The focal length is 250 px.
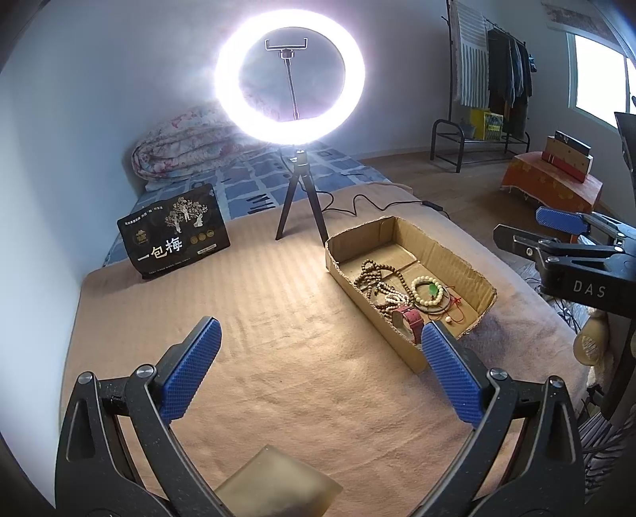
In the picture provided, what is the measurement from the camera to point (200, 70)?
39.49 inches

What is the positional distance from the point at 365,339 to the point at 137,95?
164.0cm

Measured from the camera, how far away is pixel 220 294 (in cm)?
42.4

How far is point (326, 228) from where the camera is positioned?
51.1 cm

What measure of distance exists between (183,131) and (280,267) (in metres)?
0.89

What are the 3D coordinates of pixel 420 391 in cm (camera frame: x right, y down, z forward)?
(13.1, 18.2, 26.0)

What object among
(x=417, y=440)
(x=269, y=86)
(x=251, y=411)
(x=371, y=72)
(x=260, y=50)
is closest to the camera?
(x=417, y=440)

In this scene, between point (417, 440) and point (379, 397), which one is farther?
point (379, 397)

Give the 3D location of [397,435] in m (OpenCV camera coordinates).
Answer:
(0.093, 0.219, 0.219)

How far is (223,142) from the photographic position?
1.02 meters

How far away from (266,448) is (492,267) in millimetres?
510

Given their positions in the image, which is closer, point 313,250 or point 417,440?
point 417,440

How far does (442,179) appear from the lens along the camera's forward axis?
5.011ft

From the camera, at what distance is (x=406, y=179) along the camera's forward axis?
1556 millimetres

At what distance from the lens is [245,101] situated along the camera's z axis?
0.35 m

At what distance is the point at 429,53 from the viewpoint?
145.6 cm

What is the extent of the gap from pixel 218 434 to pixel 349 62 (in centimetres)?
60.6

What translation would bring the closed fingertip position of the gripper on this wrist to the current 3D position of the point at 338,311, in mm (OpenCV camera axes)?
(31, 61, 247)

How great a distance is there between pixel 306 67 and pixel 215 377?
1.74 meters

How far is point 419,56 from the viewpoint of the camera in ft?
4.79

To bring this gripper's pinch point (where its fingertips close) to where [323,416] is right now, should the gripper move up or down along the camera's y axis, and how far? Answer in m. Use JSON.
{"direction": "down", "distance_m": 0.168}

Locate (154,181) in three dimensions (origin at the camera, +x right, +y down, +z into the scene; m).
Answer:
(-0.786, -0.333, 0.943)

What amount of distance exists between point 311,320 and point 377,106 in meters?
1.86

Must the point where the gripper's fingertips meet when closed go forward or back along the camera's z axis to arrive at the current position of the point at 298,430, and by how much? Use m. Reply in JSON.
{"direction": "forward", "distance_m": 0.105}

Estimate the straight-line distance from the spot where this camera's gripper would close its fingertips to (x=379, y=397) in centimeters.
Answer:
21.4

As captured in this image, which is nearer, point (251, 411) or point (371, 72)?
point (251, 411)

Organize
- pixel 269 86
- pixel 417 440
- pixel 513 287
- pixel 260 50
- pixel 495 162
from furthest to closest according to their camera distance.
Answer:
pixel 495 162 → pixel 269 86 → pixel 513 287 → pixel 260 50 → pixel 417 440
